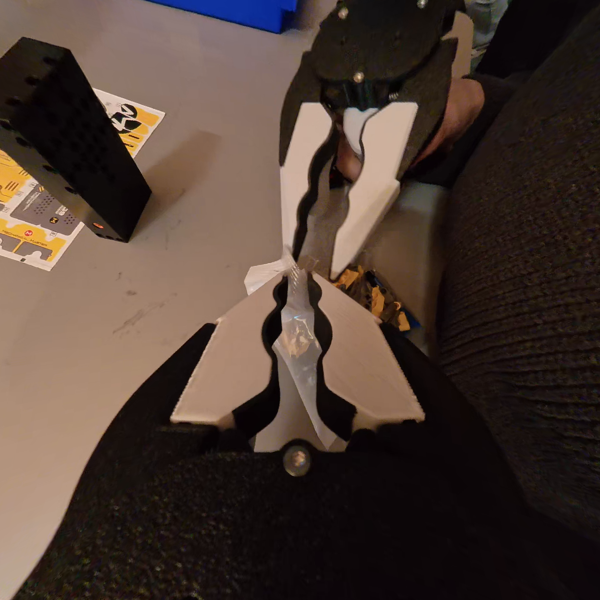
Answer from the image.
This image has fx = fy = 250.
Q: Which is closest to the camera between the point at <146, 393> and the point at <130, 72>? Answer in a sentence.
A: The point at <146, 393> sits closer.
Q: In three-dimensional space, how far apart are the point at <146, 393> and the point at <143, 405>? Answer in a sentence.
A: It comes to 4 millimeters.
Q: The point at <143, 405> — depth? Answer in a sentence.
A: I'd estimate 66 millimeters.
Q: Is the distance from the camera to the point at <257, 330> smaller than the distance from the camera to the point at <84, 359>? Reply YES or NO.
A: YES
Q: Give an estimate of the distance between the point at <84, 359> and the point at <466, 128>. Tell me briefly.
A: 366 millimeters or so.
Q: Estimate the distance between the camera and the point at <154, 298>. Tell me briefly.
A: Roughly 200 millimeters from the viewpoint.
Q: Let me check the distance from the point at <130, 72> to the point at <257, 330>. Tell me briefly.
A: approx 358 millimeters
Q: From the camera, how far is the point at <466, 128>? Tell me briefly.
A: 228 millimeters.
